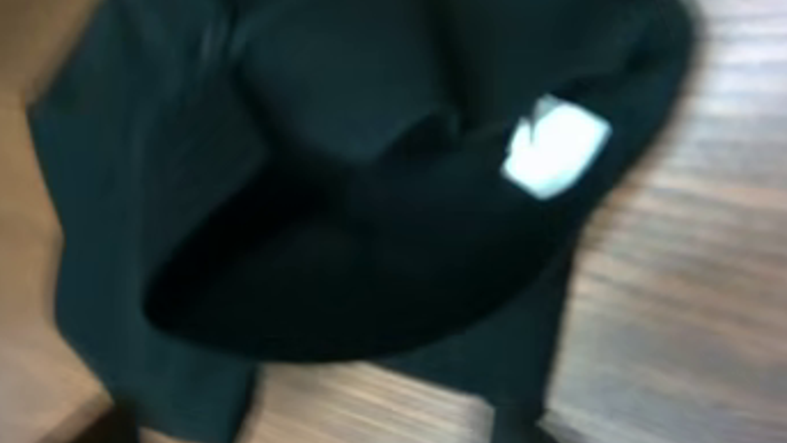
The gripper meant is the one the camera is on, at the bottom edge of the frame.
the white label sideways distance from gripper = 3.4 inches right
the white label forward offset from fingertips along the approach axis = 6.8 inches
